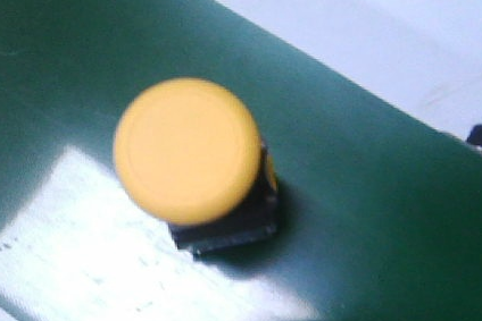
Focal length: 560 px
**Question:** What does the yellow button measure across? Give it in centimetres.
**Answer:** 3.8 cm

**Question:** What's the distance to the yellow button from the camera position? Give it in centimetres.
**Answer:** 14.1 cm

